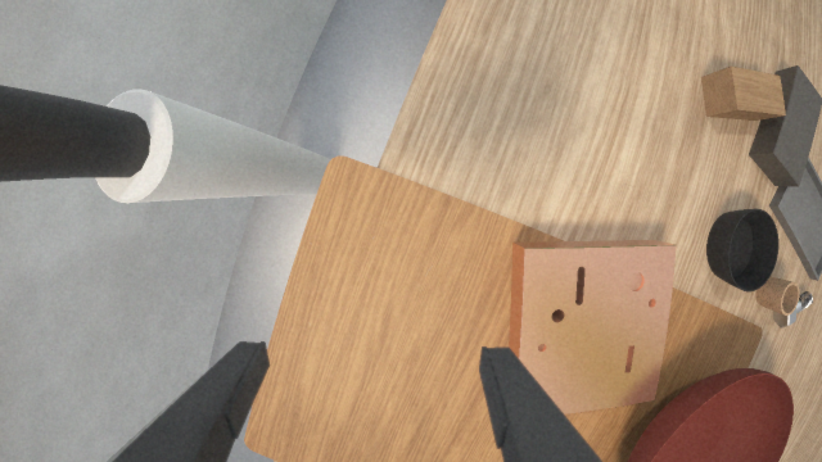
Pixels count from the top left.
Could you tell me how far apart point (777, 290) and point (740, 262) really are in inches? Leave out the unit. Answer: 1.9
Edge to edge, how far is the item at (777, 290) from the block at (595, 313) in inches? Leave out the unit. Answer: 5.4
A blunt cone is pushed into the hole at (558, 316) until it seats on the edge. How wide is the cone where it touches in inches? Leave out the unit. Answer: 0.4
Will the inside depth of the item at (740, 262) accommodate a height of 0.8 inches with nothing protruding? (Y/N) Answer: Y
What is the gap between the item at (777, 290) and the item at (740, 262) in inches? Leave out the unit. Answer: 1.0
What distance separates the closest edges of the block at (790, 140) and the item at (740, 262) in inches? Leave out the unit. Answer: 1.9
